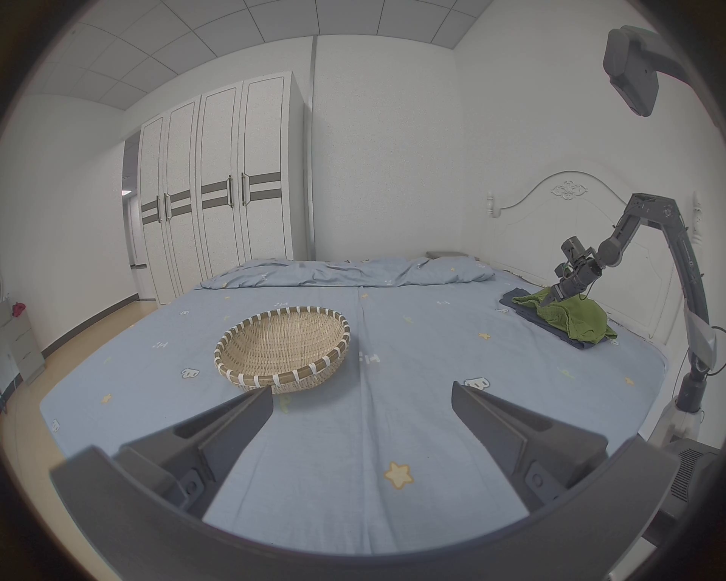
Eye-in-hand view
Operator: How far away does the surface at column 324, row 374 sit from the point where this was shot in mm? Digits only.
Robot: 297
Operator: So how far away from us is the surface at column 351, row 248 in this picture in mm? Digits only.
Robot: 1902
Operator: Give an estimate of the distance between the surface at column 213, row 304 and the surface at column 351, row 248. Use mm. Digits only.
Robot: 1393
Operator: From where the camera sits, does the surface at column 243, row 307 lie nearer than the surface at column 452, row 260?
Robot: Yes
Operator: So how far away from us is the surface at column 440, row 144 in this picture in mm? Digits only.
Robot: 1602
